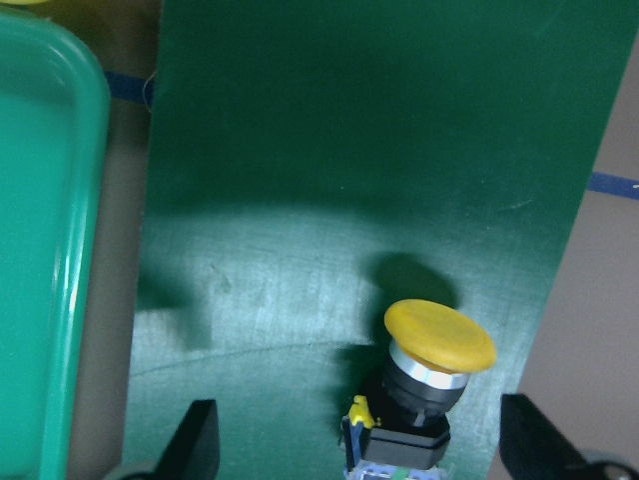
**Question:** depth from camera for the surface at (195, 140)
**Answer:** It's 14.4 centimeters away.

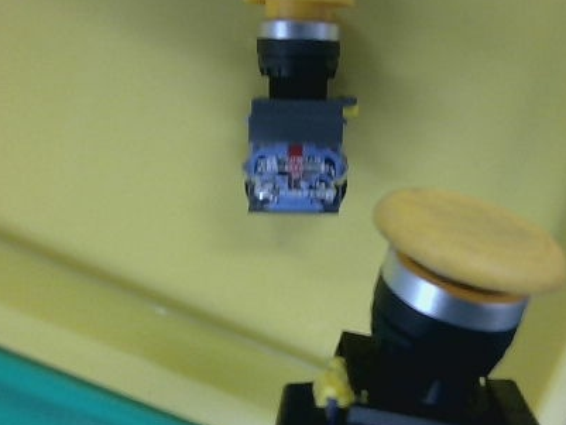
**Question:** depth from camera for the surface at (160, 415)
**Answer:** It's 24.4 centimeters away.

